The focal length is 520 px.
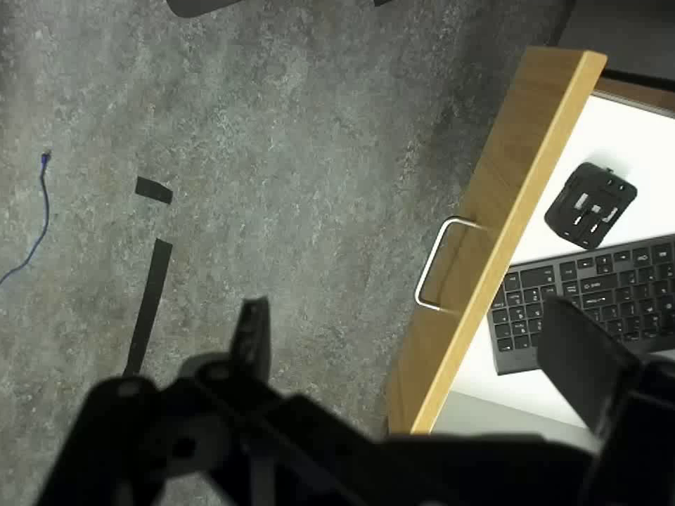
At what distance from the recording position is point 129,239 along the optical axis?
1.405 m

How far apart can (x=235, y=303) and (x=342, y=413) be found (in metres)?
0.485

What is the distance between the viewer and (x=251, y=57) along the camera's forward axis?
47.47 inches

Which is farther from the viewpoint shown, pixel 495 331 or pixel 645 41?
pixel 645 41

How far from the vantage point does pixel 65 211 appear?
1.381m

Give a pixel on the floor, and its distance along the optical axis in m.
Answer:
[302, 175], 1.310 m

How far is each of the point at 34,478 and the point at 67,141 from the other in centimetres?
127.1

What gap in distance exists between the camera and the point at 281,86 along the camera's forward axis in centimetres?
122.6

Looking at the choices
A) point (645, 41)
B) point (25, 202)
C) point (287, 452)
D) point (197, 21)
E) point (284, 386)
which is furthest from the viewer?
point (284, 386)

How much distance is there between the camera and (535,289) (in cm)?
59.0

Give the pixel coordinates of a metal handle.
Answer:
(430, 260)

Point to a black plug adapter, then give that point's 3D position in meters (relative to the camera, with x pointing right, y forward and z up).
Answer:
(592,205), at (0.251, 0.528, 0.047)

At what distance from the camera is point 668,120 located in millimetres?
514

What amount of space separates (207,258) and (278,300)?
0.763 feet

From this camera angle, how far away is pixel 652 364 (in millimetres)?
123

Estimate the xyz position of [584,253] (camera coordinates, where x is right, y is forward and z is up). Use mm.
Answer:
(264, 574, 0)

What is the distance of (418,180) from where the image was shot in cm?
129.9

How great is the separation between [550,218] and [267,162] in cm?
87.1

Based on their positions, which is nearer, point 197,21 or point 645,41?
point 645,41

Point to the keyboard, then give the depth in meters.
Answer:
(647, 296), 0.582 meters

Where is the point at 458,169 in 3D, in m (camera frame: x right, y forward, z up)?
(0.294, 1.283, 0.204)
